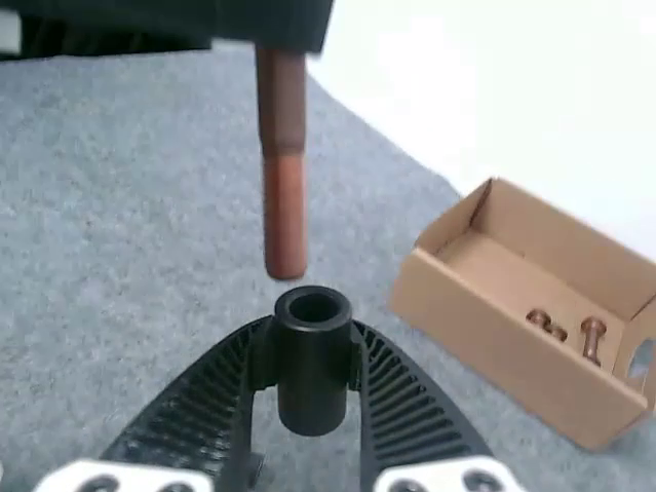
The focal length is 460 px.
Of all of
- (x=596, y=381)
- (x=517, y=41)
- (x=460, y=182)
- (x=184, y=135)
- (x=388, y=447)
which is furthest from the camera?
(x=460, y=182)

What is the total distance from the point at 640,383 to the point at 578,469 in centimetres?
8.0

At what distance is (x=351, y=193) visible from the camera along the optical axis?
0.507m

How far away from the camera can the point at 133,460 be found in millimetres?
77

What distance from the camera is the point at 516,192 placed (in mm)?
470

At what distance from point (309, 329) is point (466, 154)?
1.582 ft

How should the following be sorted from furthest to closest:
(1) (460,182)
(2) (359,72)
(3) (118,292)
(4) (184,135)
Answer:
1. (2) (359,72)
2. (1) (460,182)
3. (4) (184,135)
4. (3) (118,292)

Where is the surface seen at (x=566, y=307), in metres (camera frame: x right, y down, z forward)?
(0.233, 0.060, 0.450)

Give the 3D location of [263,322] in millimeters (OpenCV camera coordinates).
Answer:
(-18, 21, 128)

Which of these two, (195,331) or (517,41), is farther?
(517,41)

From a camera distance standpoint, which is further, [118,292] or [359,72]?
[359,72]

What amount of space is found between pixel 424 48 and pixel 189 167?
0.308 meters

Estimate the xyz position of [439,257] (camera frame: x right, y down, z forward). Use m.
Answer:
(0.112, 0.011, 0.458)

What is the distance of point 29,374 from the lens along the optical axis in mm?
285

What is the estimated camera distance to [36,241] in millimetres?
360

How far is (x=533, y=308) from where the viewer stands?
437 mm

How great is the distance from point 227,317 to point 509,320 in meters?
0.205

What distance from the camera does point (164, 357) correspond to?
12.35 inches

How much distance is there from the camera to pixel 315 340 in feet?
0.379

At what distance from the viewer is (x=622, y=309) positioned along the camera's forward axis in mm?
451

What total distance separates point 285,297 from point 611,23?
429mm

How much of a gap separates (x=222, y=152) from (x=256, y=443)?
12.58 inches

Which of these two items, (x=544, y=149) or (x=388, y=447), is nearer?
(x=388, y=447)
